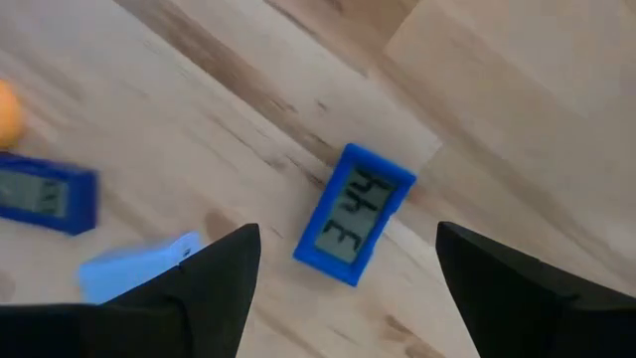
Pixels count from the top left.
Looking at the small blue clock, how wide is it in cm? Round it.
3 centimeters
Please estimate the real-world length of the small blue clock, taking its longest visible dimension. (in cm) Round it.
6 centimeters
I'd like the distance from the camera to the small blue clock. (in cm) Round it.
15 centimeters
